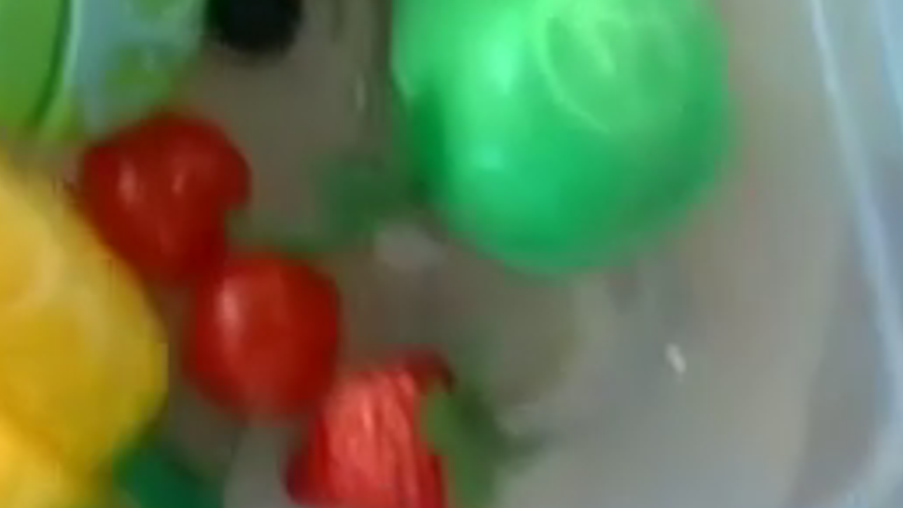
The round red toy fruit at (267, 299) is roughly 22 mm across.
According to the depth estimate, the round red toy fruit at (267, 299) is 163 mm from the camera.
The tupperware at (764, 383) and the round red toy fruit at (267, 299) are 93 mm apart.
